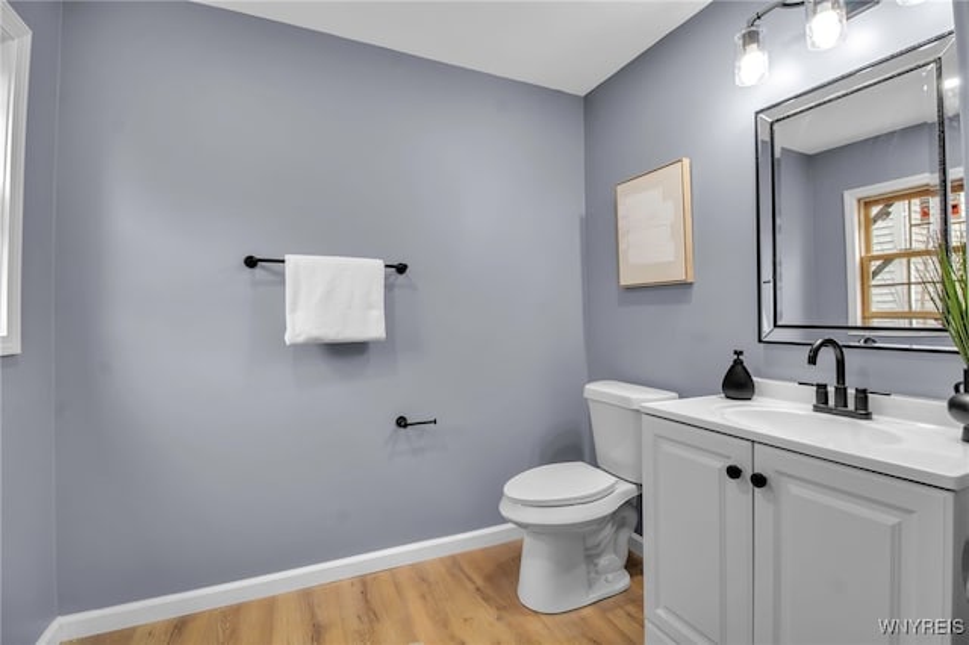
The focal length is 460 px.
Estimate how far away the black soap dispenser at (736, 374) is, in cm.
158.8
